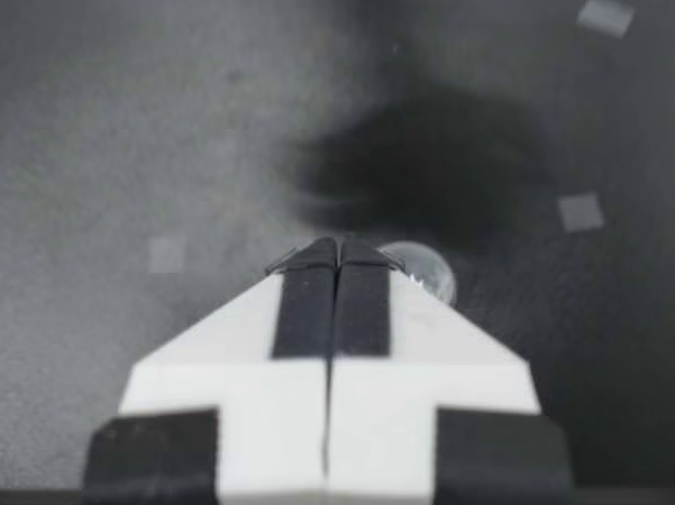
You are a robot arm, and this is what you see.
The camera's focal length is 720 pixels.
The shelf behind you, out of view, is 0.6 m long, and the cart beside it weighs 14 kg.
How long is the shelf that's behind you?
0.6 m

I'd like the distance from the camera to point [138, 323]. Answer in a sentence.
In this image, the depth of point [138, 323] is roughly 36.2 cm.

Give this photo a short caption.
Closed gripper over a dark surface

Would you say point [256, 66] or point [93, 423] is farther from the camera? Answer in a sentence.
Of point [256, 66] and point [93, 423], the more distant from the viewpoint is point [256, 66].

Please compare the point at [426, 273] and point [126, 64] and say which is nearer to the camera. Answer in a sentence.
For the point at [426, 273] versus point [126, 64], closer to the camera is the point at [426, 273].

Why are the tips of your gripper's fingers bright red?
They aren't red; the fingertips are black.

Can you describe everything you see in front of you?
My white and black gripper is in the foreground with its two fingers together, above a dark grey surface. A clear, round object is partly hidden behind the right finger, and a few small pale squares are scattered on the surface. A dark, blurry shadow falls across the area beyond the fingertips.

